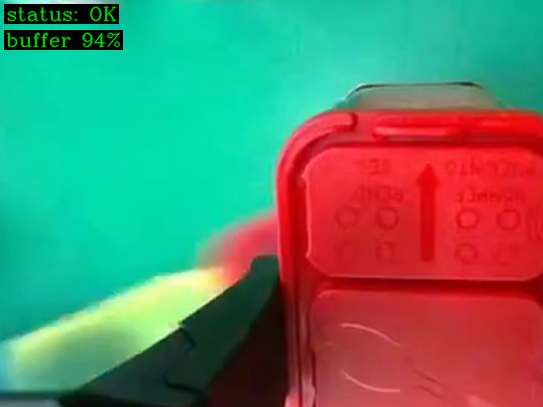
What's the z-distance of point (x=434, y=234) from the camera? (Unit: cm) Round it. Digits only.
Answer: 8
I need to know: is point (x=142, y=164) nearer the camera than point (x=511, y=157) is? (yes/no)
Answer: no
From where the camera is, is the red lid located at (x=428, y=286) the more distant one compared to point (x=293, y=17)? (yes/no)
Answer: no
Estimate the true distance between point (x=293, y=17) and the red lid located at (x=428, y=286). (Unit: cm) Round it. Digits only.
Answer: 22
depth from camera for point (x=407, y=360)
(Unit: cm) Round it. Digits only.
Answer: 9
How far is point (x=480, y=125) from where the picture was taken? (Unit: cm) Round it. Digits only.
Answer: 7
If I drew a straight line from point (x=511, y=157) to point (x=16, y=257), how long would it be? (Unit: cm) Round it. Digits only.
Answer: 35
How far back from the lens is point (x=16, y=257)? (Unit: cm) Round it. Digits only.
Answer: 37
